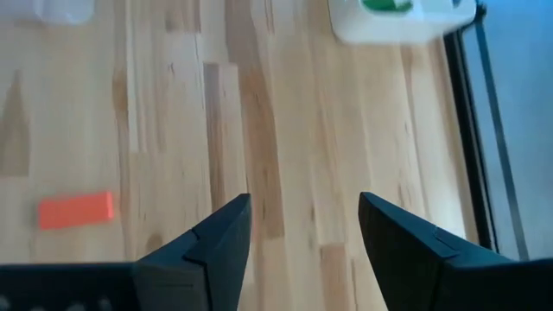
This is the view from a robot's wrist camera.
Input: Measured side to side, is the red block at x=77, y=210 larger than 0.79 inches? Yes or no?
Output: yes
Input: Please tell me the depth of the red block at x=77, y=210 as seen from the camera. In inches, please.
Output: 11.2 inches
